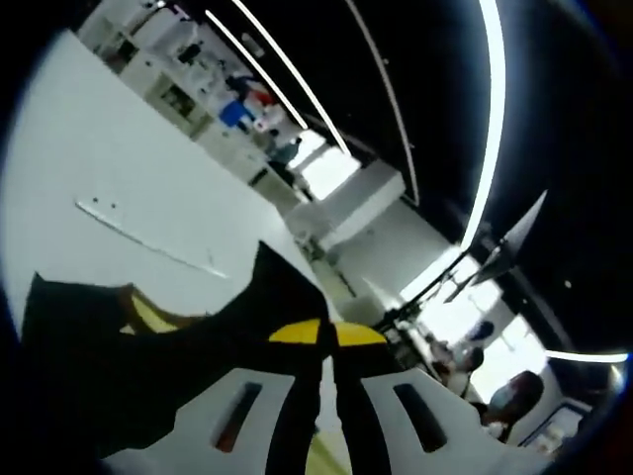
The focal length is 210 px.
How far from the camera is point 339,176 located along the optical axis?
518.5 cm

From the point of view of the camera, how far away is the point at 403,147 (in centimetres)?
334.9

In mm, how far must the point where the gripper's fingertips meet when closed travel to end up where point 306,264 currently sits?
679

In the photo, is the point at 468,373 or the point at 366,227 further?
the point at 366,227

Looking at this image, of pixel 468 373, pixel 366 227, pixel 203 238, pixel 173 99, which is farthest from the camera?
pixel 366 227

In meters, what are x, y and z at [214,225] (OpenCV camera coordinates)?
(-0.243, -0.015, 0.416)

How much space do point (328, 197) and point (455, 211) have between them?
2708mm

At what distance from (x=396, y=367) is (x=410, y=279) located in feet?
14.919

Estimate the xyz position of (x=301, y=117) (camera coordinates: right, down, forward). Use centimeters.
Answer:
(-75.0, -359.3, 587.2)

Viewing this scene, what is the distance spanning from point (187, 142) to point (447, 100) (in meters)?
2.742

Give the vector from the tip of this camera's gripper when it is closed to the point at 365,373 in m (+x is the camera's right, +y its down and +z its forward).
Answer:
(0.017, 0.001, -0.062)

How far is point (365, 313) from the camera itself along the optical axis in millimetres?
1928

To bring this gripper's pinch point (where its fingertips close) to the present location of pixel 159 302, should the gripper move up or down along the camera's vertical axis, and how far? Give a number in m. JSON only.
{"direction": "down", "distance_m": 0.030}

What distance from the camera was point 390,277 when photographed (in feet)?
14.129

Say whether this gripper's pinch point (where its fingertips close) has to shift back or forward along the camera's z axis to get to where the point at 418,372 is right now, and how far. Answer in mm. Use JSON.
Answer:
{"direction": "back", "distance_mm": 67}

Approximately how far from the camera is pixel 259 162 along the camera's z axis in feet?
7.100

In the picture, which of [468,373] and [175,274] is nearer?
[175,274]

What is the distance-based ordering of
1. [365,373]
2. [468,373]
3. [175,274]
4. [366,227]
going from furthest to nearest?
1. [366,227]
2. [468,373]
3. [175,274]
4. [365,373]

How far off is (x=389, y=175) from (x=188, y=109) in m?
4.518

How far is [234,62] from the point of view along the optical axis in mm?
4047

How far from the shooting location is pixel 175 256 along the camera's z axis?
24.9 centimetres

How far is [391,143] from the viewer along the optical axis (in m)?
3.800

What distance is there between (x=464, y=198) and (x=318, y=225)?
8.545ft

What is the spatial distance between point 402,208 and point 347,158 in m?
1.927

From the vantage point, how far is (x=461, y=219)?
3551 millimetres

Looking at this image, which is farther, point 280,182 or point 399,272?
point 399,272

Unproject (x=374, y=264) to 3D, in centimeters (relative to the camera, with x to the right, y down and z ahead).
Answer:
(109.5, 72.6, 455.1)
